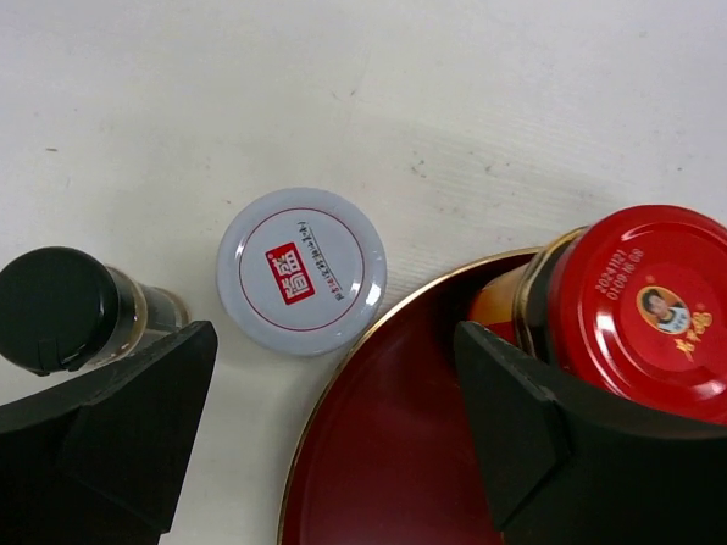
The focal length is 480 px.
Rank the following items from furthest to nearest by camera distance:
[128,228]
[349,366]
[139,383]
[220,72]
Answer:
1. [220,72]
2. [128,228]
3. [349,366]
4. [139,383]

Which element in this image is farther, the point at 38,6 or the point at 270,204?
the point at 38,6

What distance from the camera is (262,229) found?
16.9 centimetres

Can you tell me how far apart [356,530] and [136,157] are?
0.771ft

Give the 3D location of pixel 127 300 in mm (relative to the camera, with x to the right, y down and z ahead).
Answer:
(-84, 10, 165)

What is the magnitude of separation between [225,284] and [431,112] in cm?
18.2

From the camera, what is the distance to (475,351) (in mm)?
129

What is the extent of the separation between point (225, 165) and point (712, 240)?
228 millimetres

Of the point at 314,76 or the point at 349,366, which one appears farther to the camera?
the point at 314,76

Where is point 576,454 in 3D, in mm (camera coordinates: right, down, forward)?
(32, 27, 72)

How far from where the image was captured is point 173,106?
0.890 ft

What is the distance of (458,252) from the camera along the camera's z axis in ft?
0.902

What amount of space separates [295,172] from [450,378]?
0.144 m

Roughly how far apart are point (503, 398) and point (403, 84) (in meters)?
0.231

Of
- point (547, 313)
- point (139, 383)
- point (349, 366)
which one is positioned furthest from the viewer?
point (349, 366)

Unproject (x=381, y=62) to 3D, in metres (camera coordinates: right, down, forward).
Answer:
(0.011, -0.127, 0.290)

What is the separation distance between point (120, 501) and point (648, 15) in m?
0.389

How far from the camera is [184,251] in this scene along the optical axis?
25.8cm

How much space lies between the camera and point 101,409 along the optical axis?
0.272 ft

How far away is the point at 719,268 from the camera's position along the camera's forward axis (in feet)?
0.447

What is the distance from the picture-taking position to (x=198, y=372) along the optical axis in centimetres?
13.5

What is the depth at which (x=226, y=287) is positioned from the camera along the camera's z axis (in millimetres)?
165

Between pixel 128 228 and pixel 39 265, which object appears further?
pixel 128 228
